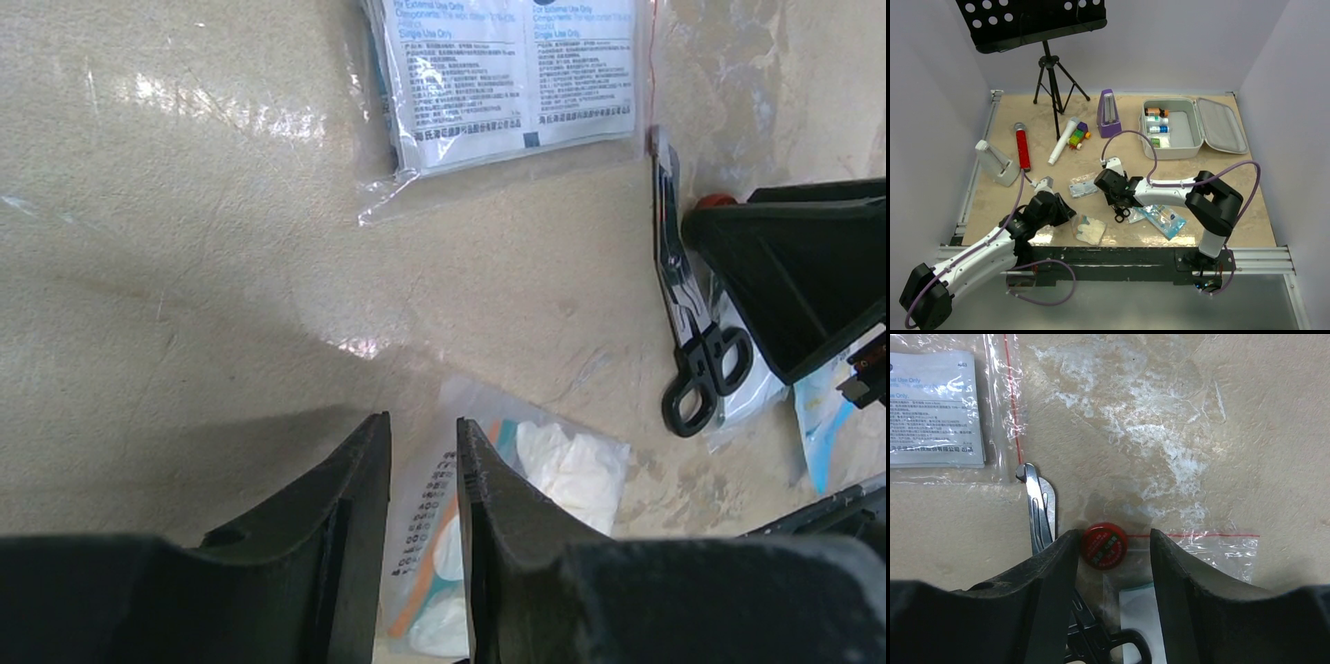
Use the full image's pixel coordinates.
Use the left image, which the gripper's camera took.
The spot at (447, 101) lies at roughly 13.9 centimetres from the camera.
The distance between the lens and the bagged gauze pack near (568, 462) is 20.9 centimetres.
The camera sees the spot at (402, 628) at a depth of 17.6 centimetres.
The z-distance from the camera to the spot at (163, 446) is 12.9 centimetres.
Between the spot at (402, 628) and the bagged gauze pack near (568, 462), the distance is 8.4 centimetres.
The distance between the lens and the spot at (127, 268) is 11.6 centimetres.
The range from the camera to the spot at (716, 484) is 30.4 centimetres.
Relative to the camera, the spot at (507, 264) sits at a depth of 17.8 centimetres.
